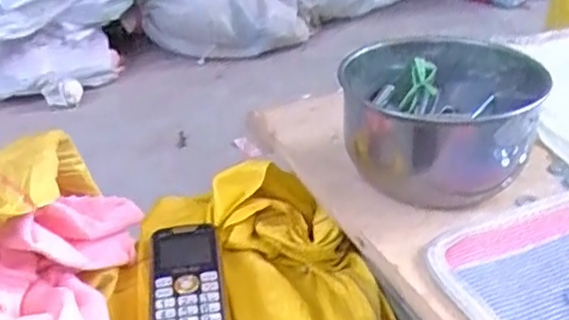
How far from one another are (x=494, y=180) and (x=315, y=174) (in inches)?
6.89

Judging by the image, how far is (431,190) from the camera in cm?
52.0

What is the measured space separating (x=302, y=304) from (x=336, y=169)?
0.139 meters

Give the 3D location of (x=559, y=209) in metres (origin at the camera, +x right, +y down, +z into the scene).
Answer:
(0.222, 0.040, 0.516)

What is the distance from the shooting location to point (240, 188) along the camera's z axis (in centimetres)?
60.6

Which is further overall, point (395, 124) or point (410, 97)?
point (410, 97)

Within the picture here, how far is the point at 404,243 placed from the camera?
48.7cm

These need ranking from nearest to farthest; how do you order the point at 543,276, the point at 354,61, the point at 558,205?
the point at 543,276
the point at 558,205
the point at 354,61

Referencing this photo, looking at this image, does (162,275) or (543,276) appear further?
(162,275)

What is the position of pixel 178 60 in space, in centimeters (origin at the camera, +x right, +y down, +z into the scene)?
(-36.6, -34.2, 224.9)

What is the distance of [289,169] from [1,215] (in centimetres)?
28.7

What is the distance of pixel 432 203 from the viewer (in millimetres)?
521

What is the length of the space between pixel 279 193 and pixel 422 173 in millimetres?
148

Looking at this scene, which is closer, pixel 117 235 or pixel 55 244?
pixel 55 244

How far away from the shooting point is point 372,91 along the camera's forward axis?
61.5 centimetres

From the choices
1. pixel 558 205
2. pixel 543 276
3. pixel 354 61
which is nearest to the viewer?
pixel 543 276

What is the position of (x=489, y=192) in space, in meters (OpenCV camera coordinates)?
(0.166, 0.026, 0.520)

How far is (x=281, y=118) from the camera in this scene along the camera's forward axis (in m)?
0.687

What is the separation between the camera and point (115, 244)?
0.553 m

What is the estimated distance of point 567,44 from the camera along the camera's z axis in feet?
2.725

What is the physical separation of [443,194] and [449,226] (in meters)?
0.030

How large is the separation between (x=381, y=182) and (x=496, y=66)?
155 millimetres

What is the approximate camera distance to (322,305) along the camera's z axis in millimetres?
541
